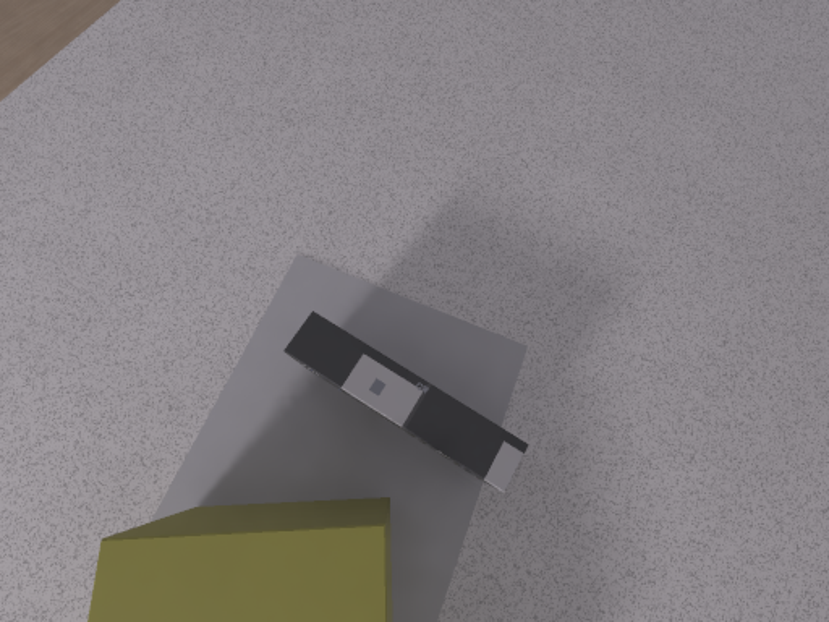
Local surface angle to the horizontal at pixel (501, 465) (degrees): 0
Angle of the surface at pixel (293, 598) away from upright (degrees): 90
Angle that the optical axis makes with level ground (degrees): 73
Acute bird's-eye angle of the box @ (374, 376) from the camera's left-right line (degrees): 31
